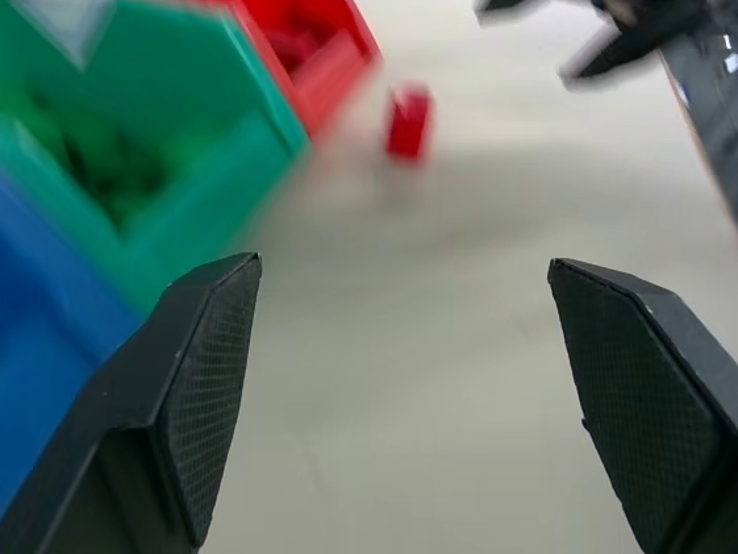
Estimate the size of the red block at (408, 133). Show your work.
True size ~ 3.8 cm
Edges: (405, 159), (416, 87)
Size in pixels = sqrt((416 - 405)**2 + (159 - 87)**2) = 73 px
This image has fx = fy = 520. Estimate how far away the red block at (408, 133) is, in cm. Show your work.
Depth = focal length * true size / size in pixels = 520 * 3.8 / 73 = 27.1 cm
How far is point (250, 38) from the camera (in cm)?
21.7
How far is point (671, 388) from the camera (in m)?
0.065
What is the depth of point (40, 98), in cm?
24.1
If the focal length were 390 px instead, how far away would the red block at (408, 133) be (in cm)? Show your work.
Depth = focal length * true size / size in pixels = 390 * 3.8 / 73 = 20.3 cm
